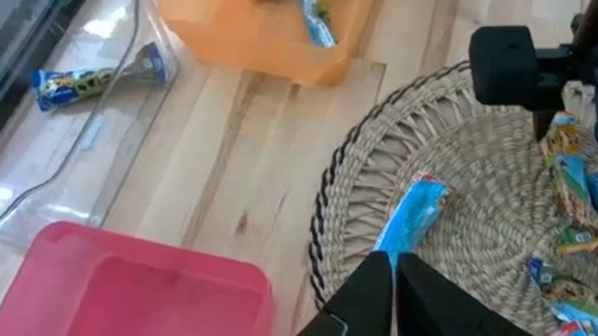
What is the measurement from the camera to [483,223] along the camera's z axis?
0.364 m

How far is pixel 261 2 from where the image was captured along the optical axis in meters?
0.512

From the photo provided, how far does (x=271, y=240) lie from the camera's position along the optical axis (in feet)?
1.294

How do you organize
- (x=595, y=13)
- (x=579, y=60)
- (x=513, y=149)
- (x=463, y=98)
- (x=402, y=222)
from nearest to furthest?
(x=595, y=13), (x=579, y=60), (x=402, y=222), (x=513, y=149), (x=463, y=98)

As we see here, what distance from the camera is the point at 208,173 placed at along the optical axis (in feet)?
1.420

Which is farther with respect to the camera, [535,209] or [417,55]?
[417,55]

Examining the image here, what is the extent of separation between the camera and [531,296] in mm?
333

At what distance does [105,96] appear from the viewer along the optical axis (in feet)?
1.582

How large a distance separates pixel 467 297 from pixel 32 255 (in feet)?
1.159

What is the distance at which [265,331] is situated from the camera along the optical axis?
0.356 m

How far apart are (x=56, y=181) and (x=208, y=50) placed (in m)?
0.192

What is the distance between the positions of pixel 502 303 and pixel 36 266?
356 mm

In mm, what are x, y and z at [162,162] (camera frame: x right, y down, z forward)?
(-128, -5, 446)

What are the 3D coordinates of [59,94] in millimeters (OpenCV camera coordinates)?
(-234, -72, 476)

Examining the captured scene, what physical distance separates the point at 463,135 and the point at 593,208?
125mm

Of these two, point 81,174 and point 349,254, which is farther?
point 81,174

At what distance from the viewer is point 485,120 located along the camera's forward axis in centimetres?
40.6

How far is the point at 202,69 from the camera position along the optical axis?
487mm

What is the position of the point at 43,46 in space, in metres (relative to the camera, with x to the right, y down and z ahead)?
(-0.269, -0.128, 0.520)

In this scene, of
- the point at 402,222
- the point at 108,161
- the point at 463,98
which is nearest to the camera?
the point at 402,222

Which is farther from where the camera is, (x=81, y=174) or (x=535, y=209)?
(x=81, y=174)

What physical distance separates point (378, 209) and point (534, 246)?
133 millimetres

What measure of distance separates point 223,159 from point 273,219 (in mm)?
80
